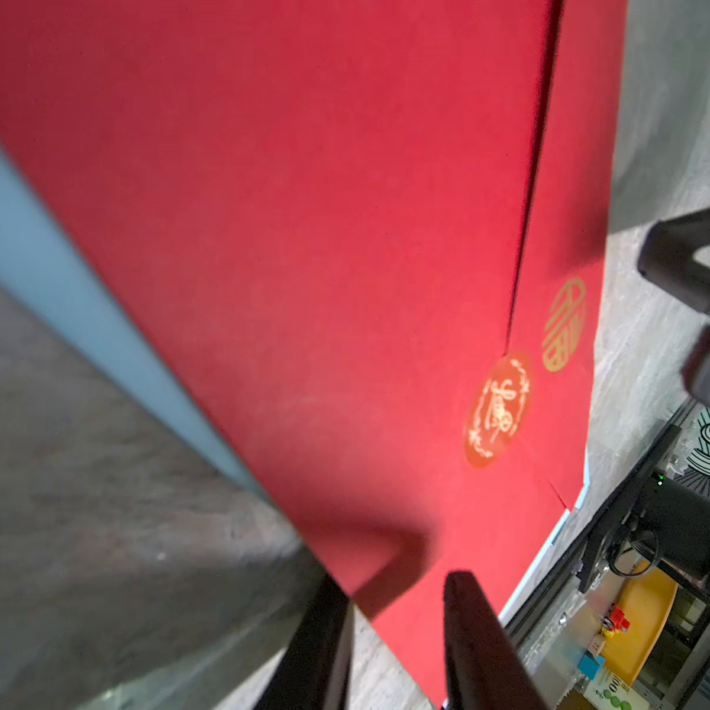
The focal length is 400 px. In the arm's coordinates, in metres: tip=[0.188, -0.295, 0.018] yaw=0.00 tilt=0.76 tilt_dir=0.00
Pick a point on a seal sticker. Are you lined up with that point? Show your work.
Seal sticker: at (498, 409)
Going straight down, the gripper lands at: (370, 558)
Offset right in the picture: about 0.048 m
Offset up in the picture: about 0.023 m
Picture right, in the arm's axes = (cos(yaw), sin(yaw)) = (cos(0.00), sin(0.00)) = (1.000, 0.000)
Picture up, in the arm's axes = (-sin(yaw), cos(yaw)) = (0.000, 1.000)
Move = offset right * picture right + offset up * picture up = 0.048 * (1.000, 0.000) + 0.023 * (0.000, 1.000) = (0.048, 0.023) m
Target = tip + move = (0.188, -0.295) + (0.048, 0.023) = (0.236, -0.272) m
Distance to move = sqrt(0.048^2 + 0.023^2) = 0.053 m
Lined up (within 0.02 m)? 0.053 >= 0.02, so no
